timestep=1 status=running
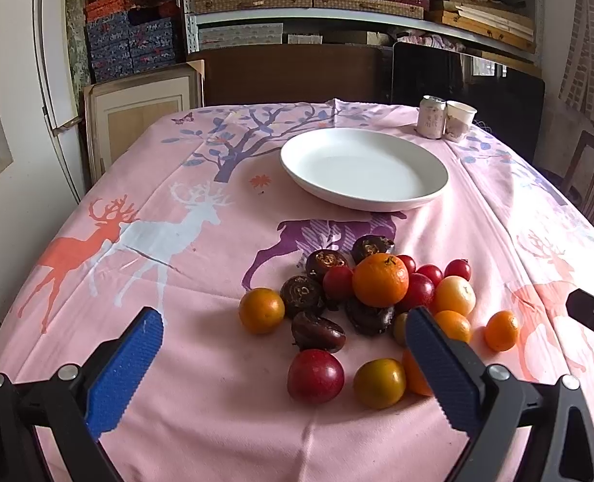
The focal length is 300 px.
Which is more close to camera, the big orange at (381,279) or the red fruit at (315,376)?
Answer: That would be the red fruit.
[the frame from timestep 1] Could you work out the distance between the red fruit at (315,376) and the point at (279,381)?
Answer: Roughly 1.7 in in a straight line.
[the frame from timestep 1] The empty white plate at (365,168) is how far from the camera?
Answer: Maybe 18.2 in.
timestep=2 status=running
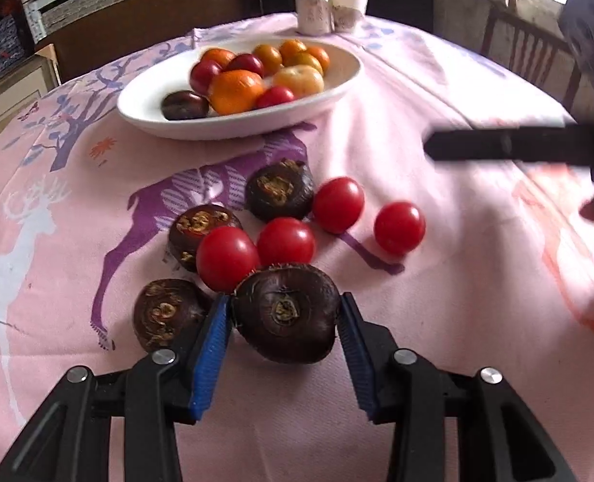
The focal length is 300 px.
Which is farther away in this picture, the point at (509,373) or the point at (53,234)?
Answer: That's the point at (53,234).
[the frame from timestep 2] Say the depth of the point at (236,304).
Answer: Estimated at 4.4 in.
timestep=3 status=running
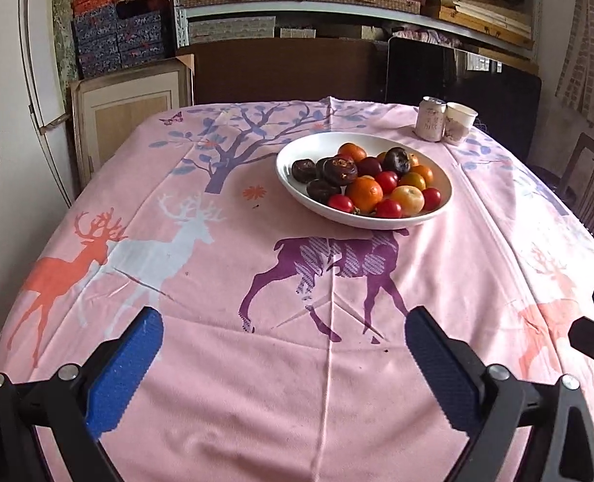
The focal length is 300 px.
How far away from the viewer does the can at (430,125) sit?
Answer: About 22.2 in from the camera.
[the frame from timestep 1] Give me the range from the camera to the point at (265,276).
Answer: It's 11.6 in away.
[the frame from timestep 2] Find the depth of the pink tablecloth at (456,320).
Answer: Close to 5.2 in.
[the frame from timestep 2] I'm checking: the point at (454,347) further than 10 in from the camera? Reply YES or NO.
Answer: NO
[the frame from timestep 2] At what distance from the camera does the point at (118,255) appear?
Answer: Close to 6.6 in.
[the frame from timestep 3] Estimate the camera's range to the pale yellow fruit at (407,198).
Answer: About 13.7 in from the camera.
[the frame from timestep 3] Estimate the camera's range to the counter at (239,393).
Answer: Roughly 8.2 in from the viewpoint.
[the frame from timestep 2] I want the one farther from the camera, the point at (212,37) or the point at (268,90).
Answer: The point at (212,37) is deeper.
